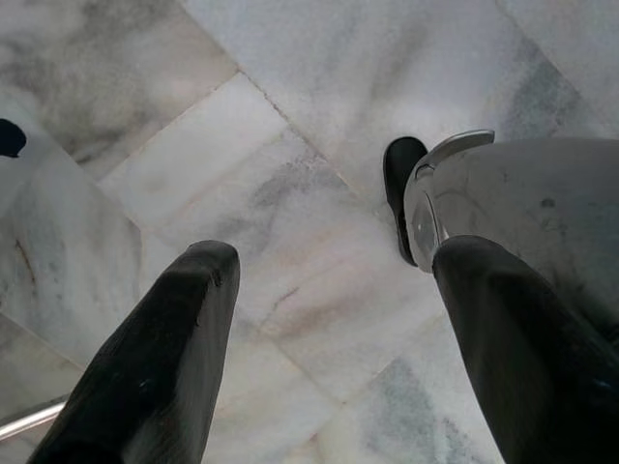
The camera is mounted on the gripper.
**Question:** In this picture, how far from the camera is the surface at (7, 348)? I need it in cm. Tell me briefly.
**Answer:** Depth: 70.2 cm.

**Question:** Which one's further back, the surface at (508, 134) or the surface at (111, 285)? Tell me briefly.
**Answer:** It's the surface at (111, 285).

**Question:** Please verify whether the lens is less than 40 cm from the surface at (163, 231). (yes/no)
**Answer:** No.

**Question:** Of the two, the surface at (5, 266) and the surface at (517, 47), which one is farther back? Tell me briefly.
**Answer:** That's the surface at (5, 266).

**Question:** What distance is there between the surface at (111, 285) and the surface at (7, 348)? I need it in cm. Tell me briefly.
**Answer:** Somewhere around 24.6 cm.

